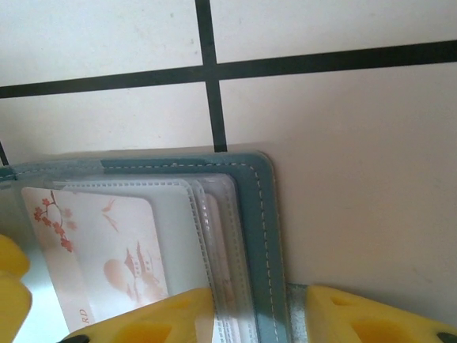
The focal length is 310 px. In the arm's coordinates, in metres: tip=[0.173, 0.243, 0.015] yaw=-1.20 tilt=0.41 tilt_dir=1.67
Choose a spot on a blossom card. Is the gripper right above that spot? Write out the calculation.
Blossom card: at (111, 248)
Where the gripper would land: (261, 299)
Offset right in the image ~ -0.053 m
Offset up in the image ~ 0.010 m
Image right, in the arm's axes = (cos(yaw), sin(yaw)) = (cos(-1.20), sin(-1.20)) = (0.362, -0.932)
Image up, in the arm's axes = (-sin(yaw), cos(yaw)) = (0.932, 0.362)
Move = offset right * image right + offset up * image up = -0.053 * (0.362, -0.932) + 0.010 * (0.932, 0.362) = (-0.010, 0.053) m
Goal = tip + move = (0.173, 0.243) + (-0.010, 0.053) = (0.163, 0.296) m
Length of the move = sqrt((-0.010)**2 + 0.053**2) = 0.054 m
Lined up (within 0.02 m)? 0.054 >= 0.02, so no
